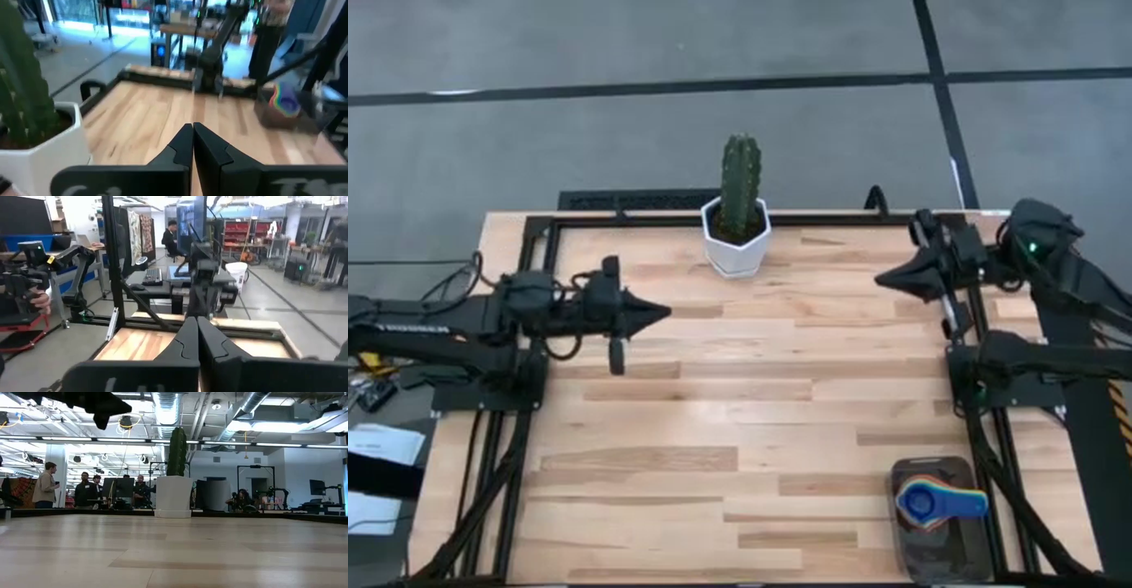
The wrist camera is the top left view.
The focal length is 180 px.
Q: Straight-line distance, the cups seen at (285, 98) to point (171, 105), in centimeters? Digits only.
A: 36.1
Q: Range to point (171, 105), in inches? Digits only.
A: 24.6
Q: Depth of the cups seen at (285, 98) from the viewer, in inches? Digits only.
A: 20.5
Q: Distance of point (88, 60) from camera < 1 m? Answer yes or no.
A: No
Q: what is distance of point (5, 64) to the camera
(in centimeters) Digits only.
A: 22.8
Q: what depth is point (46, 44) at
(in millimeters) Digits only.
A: 3435
